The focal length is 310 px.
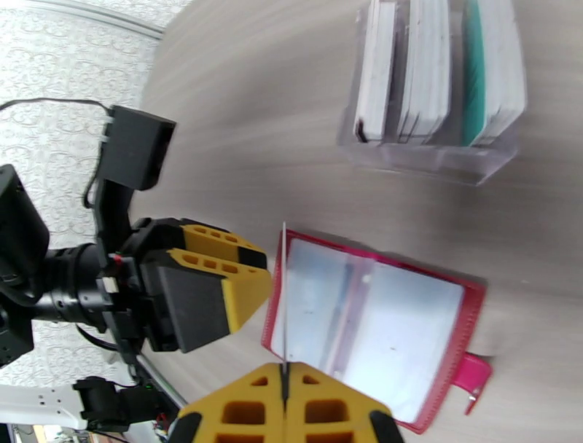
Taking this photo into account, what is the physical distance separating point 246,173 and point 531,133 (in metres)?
0.244

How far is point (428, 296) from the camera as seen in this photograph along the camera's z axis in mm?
161

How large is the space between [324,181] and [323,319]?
0.326 feet

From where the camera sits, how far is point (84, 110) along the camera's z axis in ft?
1.795

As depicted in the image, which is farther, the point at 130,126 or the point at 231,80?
the point at 231,80

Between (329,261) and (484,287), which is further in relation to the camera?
(329,261)

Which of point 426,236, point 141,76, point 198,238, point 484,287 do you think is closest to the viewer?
point 484,287

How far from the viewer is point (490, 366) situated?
131 millimetres

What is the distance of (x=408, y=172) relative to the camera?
0.180 meters

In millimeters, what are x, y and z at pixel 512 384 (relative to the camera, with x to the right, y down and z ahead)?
(128, 91, 118)

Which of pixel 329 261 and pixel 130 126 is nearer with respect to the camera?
pixel 130 126

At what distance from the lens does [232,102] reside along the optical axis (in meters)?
0.319

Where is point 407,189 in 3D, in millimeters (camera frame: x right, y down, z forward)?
(73, -23, 181)

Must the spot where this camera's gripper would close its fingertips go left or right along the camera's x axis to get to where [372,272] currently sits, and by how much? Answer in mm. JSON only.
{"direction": "right", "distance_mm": 50}

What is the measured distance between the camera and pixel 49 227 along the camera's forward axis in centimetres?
51.9

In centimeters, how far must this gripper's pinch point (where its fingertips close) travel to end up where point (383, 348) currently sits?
10.6

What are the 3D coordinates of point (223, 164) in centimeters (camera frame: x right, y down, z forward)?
(-7.0, -6.5, 31.8)

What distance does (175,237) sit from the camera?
200mm

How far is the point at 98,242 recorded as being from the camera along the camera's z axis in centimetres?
15.6

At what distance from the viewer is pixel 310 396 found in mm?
69

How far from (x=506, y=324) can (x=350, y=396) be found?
0.122 m

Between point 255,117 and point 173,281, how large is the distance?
19.5 cm

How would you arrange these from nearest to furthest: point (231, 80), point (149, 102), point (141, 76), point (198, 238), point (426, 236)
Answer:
point (426, 236) → point (198, 238) → point (231, 80) → point (149, 102) → point (141, 76)

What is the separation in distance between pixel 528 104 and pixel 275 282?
229 millimetres

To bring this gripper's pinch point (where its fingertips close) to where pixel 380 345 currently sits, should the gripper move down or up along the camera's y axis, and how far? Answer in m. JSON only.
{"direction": "down", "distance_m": 0.026}

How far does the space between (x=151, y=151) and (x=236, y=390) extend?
129 millimetres

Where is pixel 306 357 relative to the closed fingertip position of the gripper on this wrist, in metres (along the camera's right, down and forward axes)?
(0.010, 0.049, 0.123)
